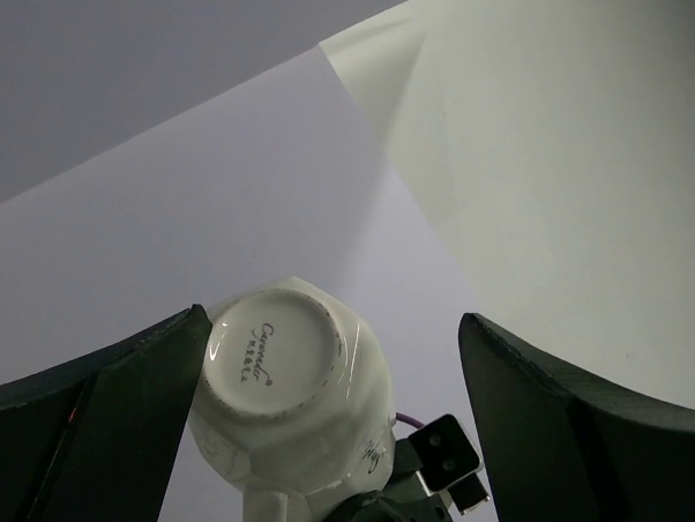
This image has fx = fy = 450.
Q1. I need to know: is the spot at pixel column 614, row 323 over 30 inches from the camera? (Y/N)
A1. Y

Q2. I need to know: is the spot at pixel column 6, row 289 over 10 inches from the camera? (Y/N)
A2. Y

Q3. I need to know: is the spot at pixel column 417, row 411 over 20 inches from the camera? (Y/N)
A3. Y

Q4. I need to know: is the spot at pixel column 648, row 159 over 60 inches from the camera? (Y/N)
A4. N

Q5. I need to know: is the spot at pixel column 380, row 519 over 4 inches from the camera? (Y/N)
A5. Y

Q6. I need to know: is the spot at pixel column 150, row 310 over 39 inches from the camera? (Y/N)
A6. N

